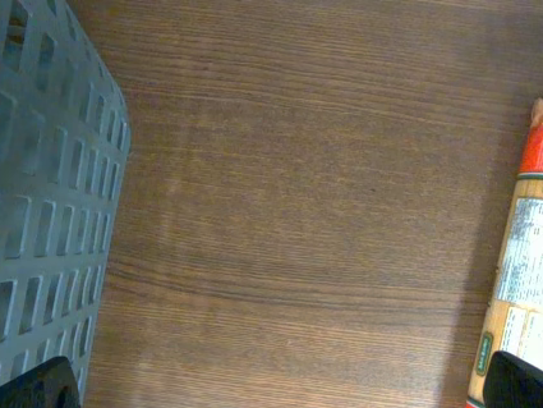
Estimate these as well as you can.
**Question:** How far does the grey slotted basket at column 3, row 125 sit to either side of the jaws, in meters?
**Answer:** 0.121 left

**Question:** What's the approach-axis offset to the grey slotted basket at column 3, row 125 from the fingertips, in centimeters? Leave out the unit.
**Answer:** 10.8

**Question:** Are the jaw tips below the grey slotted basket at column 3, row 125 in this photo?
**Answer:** yes

